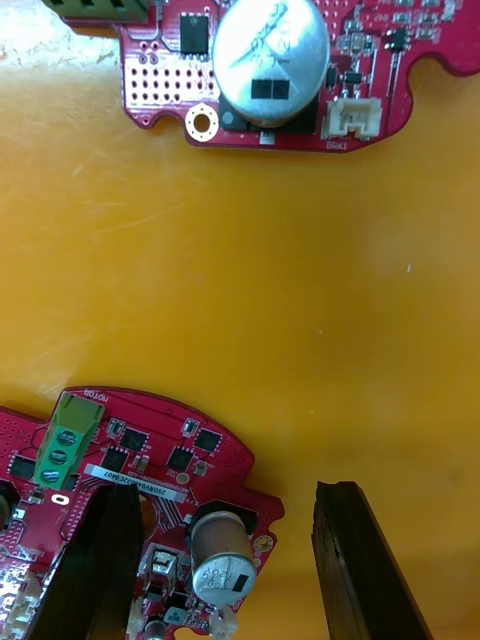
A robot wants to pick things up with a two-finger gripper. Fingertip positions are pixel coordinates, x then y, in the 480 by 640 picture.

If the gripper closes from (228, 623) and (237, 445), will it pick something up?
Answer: Yes

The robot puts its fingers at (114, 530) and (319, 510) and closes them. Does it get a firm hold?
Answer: Yes

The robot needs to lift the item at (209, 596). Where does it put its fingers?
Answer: [[151, 552], [288, 529]]

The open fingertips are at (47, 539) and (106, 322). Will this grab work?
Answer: Yes

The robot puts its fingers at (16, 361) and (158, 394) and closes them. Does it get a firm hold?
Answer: No

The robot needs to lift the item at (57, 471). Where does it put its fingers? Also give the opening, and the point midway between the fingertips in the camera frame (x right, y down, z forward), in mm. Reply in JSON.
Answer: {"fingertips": [[2, 420], [139, 453]], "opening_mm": 34, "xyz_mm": [-39, 31, 97]}

